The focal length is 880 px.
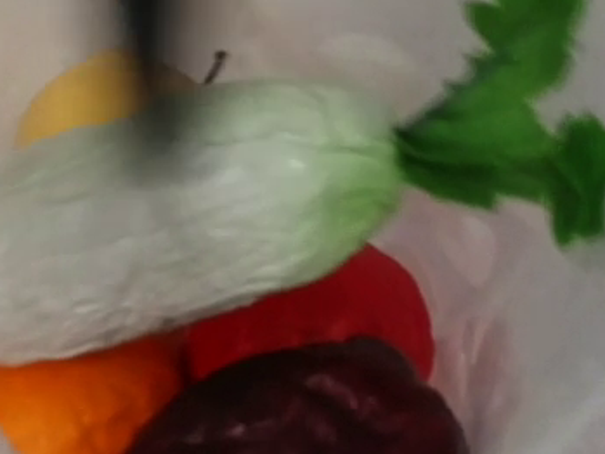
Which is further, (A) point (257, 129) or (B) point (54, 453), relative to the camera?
(B) point (54, 453)

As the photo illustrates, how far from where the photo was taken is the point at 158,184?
18.0 cm

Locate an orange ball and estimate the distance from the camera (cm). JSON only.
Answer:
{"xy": [65, 425], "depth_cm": 21.0}

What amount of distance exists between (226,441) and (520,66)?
3.88 inches

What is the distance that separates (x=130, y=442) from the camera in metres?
0.202

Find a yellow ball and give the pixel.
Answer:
(82,94)

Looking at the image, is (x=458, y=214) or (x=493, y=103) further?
(x=458, y=214)

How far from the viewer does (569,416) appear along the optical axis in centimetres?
37.0

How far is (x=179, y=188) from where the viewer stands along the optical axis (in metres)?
0.178

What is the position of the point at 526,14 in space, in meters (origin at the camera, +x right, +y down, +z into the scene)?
(0.045, -0.043, 0.174)

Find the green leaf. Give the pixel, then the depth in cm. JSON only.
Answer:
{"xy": [515, 130], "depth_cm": 17.5}

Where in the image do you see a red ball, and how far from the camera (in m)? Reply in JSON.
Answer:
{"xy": [333, 309], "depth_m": 0.234}

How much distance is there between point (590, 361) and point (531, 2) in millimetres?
242

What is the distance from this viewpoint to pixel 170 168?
0.180 metres

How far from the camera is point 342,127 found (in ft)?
0.580

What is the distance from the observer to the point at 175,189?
0.586ft

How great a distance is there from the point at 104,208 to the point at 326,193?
0.154 feet

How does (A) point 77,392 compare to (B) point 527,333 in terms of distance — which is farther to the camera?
(B) point 527,333

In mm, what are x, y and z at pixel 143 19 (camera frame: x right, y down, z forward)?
(-15, -20, 84)

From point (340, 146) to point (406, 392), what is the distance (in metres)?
0.058

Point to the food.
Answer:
(248, 321)

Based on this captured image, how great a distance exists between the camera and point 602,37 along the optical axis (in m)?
0.408
